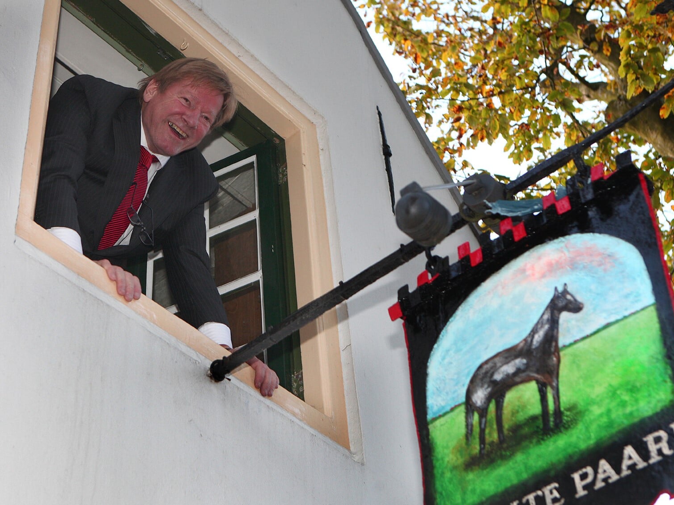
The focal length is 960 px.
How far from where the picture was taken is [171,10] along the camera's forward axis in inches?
182

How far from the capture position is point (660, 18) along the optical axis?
8491 millimetres

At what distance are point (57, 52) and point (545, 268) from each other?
347cm

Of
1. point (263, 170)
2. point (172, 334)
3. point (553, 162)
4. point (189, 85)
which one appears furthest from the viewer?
point (263, 170)

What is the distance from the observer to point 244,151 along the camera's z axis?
17.4 ft

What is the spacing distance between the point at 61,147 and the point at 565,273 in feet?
6.44

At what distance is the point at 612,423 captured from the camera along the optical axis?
9.17 feet

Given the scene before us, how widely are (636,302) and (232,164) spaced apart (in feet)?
9.70

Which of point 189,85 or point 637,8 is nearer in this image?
point 189,85

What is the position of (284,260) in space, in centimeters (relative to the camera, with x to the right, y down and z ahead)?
(-27, 4, 486)

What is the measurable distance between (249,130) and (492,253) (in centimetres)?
220

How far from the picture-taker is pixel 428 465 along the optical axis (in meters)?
3.26

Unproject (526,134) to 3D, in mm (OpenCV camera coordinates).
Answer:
(1872, -1166, 9435)

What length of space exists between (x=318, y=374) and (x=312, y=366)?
0.06 metres

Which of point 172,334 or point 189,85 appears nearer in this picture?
point 172,334

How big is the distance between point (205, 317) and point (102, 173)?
0.75 m

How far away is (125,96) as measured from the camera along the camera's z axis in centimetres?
420

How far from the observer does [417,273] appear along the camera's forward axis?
5844 mm

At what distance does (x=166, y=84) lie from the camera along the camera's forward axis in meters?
4.28

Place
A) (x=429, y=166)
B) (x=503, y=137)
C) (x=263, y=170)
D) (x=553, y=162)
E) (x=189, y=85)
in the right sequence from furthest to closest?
(x=503, y=137) → (x=429, y=166) → (x=263, y=170) → (x=189, y=85) → (x=553, y=162)

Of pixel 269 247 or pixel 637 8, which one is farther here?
pixel 637 8

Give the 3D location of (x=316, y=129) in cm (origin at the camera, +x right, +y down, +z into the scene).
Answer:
(-11, -68, 528)

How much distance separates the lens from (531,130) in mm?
9457
